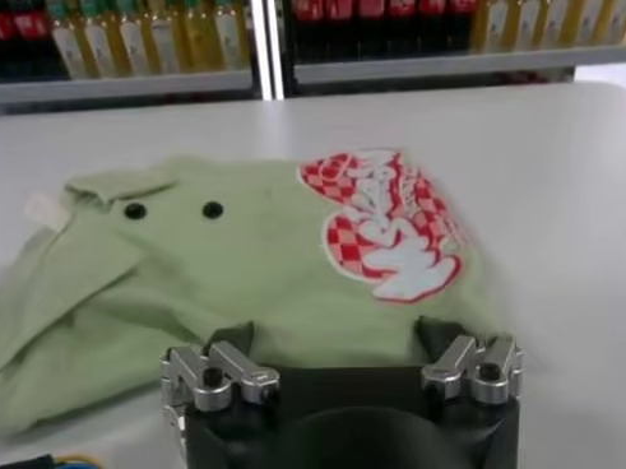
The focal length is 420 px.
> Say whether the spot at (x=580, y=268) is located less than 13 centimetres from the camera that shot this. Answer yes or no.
no
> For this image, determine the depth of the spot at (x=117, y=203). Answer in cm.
The spot at (x=117, y=203) sits about 28.5 centimetres away.
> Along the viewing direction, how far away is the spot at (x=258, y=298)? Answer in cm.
The depth is 23.5 centimetres.
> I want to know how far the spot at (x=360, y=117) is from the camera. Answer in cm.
49.1 centimetres or so.
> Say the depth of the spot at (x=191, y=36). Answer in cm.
The depth is 97.5 centimetres.
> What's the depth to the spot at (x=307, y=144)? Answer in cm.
That's 43.4 centimetres.
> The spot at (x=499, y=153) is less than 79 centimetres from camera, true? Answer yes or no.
yes
